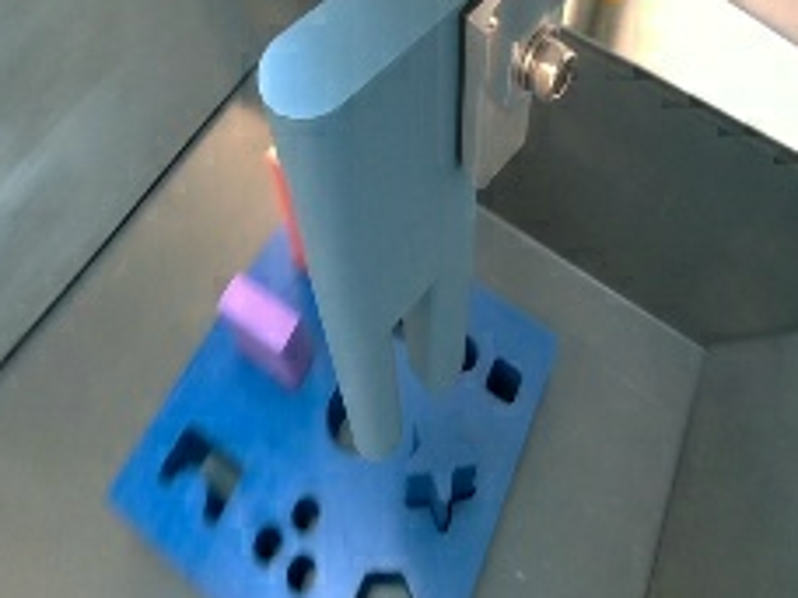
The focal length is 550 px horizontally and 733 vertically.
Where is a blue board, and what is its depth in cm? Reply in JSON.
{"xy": [257, 487], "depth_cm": 35.8}
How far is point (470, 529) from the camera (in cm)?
34.9
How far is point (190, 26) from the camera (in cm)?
54.9
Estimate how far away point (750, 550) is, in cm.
34.5
